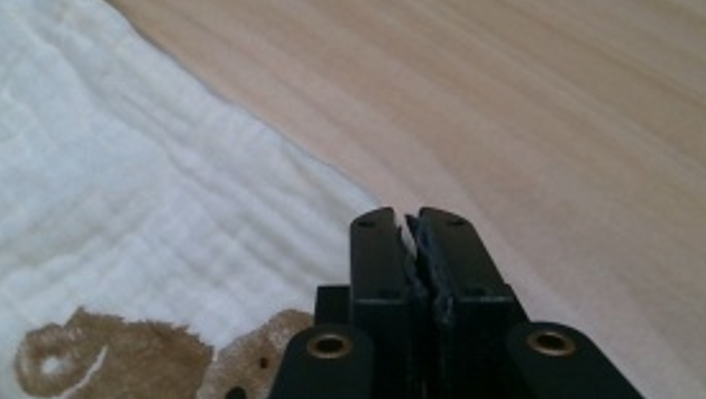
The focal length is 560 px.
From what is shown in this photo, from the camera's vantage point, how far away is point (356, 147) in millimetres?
163

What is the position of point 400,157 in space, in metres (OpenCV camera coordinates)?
(0.014, -0.012, 0.161)

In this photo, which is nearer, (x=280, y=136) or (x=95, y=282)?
(x=95, y=282)

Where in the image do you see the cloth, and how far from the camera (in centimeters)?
[11, 187], 16.0 centimeters

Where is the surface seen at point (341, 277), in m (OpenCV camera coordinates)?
(-0.003, 0.020, 0.140)

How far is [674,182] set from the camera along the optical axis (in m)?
0.154

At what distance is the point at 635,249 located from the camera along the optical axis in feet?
0.473

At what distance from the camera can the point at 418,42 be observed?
0.606 feet

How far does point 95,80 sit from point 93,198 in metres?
0.046

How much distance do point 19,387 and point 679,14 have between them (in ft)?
0.741

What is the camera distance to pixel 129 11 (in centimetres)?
19.7

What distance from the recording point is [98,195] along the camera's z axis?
0.157 metres

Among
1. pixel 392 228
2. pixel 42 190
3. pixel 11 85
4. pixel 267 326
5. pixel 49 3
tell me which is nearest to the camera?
pixel 392 228

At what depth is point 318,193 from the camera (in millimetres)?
156

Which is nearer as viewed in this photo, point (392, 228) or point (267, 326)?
point (392, 228)

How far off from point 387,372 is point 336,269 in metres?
0.068

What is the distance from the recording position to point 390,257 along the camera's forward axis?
0.287 ft

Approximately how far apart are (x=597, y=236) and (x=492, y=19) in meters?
0.085
